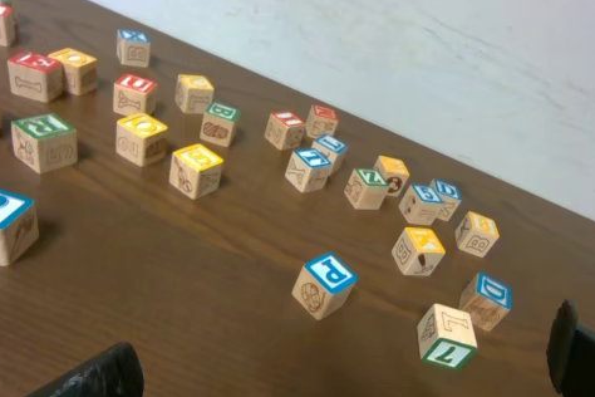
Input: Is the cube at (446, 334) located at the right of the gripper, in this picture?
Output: Yes
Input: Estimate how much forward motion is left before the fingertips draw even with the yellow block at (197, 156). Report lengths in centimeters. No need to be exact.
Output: 25 centimeters
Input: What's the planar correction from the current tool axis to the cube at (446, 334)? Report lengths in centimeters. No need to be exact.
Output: Right: 7 centimeters and down: 11 centimeters
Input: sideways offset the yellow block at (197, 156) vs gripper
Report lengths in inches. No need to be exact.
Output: Left: 5 inches
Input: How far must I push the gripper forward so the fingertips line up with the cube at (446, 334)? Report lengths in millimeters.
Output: 147 millimeters
